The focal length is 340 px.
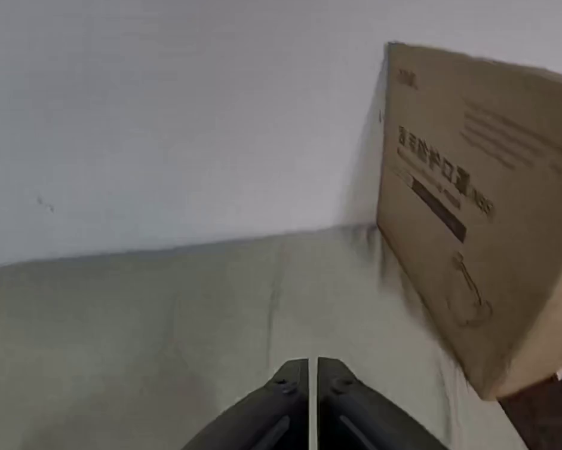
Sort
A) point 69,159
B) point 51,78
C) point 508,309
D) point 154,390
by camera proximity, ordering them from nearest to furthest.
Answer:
point 508,309 < point 154,390 < point 51,78 < point 69,159

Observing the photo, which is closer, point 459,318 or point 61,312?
point 459,318

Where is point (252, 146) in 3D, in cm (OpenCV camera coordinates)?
(-7.1, -18.8, 80.4)

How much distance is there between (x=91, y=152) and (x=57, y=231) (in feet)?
0.889

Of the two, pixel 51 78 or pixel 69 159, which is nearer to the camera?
pixel 51 78

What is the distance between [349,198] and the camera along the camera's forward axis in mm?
914

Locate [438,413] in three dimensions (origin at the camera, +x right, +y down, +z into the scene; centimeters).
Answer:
(24.5, 30.3, 44.6)

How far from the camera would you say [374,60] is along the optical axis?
72.4cm

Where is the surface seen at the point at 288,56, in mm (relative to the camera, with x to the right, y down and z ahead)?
(12, -378, 703)

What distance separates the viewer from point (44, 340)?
1.984 feet

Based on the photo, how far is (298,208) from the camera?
90.9 centimetres

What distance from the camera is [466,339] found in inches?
20.35

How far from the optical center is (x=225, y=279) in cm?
76.9

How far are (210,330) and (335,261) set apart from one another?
34.2cm

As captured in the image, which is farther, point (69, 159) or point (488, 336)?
point (69, 159)

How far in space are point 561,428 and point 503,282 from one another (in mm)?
300

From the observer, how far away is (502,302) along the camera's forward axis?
1.379 ft

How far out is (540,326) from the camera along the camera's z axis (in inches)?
13.84

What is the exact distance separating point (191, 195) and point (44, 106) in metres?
0.444

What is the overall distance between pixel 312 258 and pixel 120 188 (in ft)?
1.697

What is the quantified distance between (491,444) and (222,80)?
86.7 centimetres

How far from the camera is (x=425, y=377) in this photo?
50.9 centimetres

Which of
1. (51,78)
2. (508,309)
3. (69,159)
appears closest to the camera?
(508,309)
